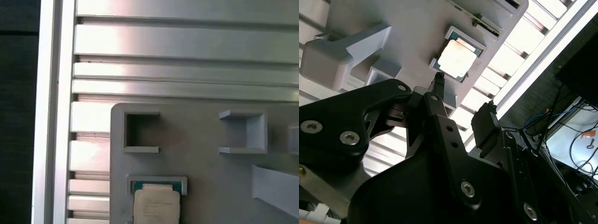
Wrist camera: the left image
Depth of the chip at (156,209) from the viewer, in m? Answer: Approximately 0.265 m.
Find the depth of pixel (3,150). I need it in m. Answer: Roughly 1.145 m from the viewpoint.
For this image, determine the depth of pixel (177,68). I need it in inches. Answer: The camera is 11.9 in from pixel (177,68).
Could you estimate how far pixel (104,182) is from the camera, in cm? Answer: I'd estimate 29.1 cm.
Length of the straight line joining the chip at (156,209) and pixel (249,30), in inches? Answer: I'd say 8.0 in.
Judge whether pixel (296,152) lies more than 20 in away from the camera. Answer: no
